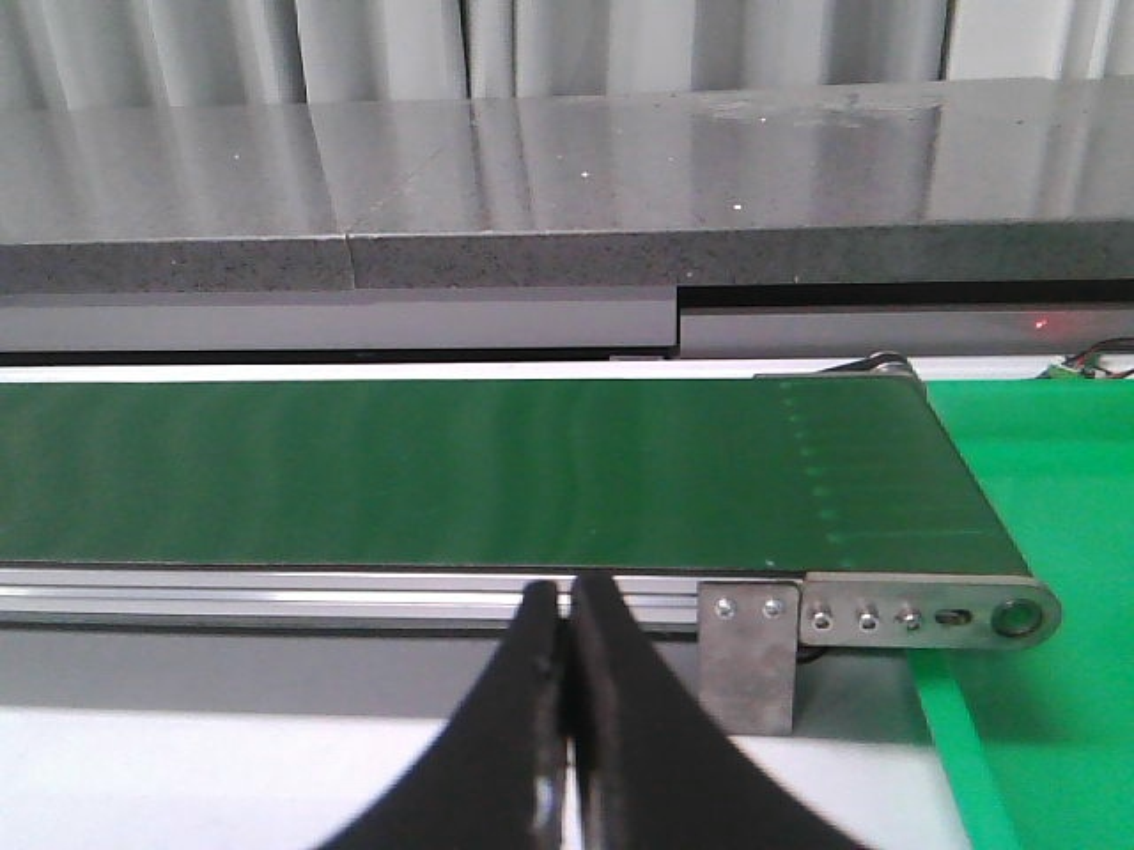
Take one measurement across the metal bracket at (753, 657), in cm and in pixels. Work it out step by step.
Real span ≈ 3.3 cm
Opposite edges: (700, 657), (794, 657)
Apparent span = 794 − 700 = 94 px
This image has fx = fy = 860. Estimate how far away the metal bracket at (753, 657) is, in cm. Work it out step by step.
Depth = focal length × real span ÷ apparent span = 860 × 3.3 ÷ 94 = 30.2 cm
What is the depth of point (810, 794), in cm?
30.4
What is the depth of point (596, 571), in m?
0.309
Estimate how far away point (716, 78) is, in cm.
107.3
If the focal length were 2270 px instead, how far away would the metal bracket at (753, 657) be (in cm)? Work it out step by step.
Depth = focal length × real span ÷ apparent span = 2270 × 3.3 ÷ 94 = 79.7 cm
